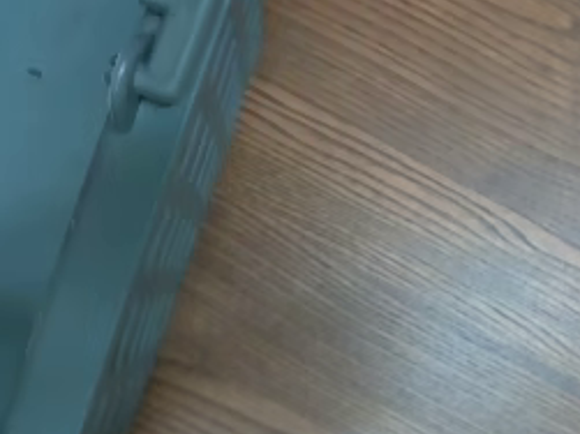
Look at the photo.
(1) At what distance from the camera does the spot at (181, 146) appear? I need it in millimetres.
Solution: 174 mm.
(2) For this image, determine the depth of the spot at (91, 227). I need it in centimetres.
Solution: 17.0 cm.
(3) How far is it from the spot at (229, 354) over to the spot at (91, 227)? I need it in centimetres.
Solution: 27.1 cm.
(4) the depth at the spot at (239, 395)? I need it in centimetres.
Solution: 42.8 cm.
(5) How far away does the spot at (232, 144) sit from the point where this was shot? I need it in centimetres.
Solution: 44.5 cm.
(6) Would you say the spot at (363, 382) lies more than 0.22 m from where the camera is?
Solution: Yes.
